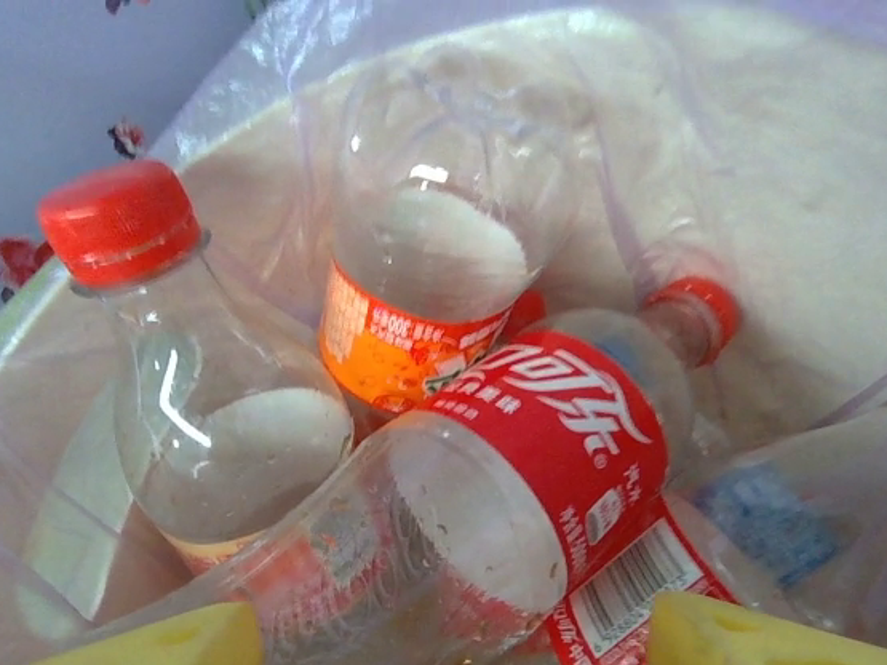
<question>From the camera's view, is the claim 'the red-labelled bottle @ (566, 432) is not right of the orange-labelled bottle @ (422, 288)' mistaken?
A. no B. yes</question>
<answer>B</answer>
<question>If the red-labelled bottle @ (566, 432) shifted slightly right in the frame, would the horizontal distance between the red-labelled bottle @ (566, 432) and the orange-labelled bottle @ (422, 288) shrink?
A. yes B. no</question>
<answer>B</answer>
